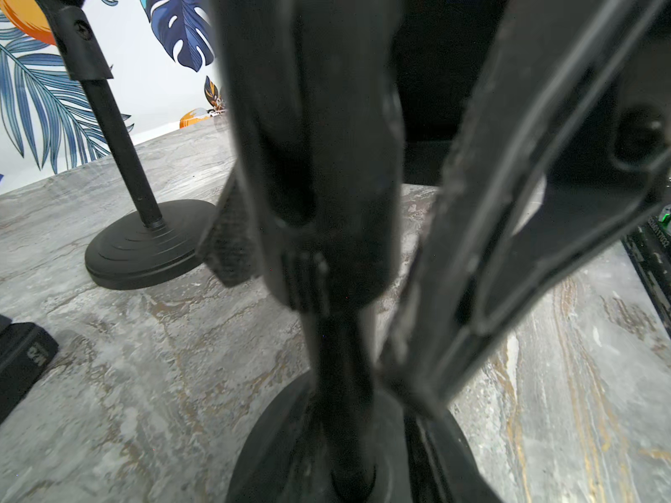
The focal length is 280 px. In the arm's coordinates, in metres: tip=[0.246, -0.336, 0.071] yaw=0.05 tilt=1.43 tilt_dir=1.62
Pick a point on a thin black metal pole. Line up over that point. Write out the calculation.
Thin black metal pole: at (97, 88)
Going straight down, the gripper lands at: (368, 473)
Gap right in the image ≈ -0.190 m
Gap up in the image ≈ 0.176 m
Image right, in the arm's axes = (cos(yaw), sin(yaw)) = (cos(0.05), sin(0.05)) = (0.999, 0.050)
Image up, in the arm's axes = (-sin(yaw), cos(yaw)) = (-0.050, 0.999)
Move = gap right · image right + gap up · image up = -0.190 · (0.999, 0.050) + 0.176 · (-0.050, 0.999) = (-0.199, 0.166) m
Target = tip + move = (0.246, -0.336) + (-0.199, 0.166) = (0.047, -0.170) m
Distance to move = √((-0.199)² + 0.166²) = 0.259 m
Already lined up (within 0.02 m)? 0.259 ≥ 0.02, so no
